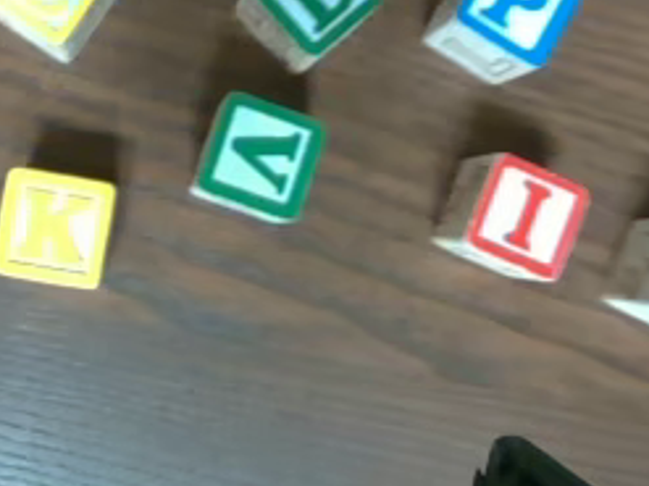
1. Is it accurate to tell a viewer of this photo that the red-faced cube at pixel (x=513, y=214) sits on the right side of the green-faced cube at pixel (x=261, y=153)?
yes
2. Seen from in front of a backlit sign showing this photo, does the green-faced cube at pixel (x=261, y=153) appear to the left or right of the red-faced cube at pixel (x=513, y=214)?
left
